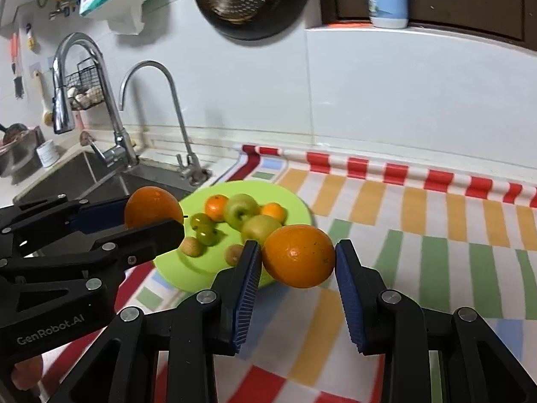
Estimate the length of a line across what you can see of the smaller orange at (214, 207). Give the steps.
True size ≈ 3.7 cm
Opposite edges: (212, 220), (218, 194)
Size in the image = sqrt((218 - 212)^2 + (220 - 194)^2) = 27 px
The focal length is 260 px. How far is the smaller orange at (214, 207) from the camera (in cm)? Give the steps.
Distance from the camera = focal length * true size / size in the image = 260 * 3.7 / 27 = 35.6 cm
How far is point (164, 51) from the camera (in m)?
0.495
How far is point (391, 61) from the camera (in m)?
0.346
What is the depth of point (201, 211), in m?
0.386
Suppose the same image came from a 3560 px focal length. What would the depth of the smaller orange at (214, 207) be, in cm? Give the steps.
Distance from the camera = focal length * true size / size in the image = 3560 * 3.7 / 27 = 487.9 cm
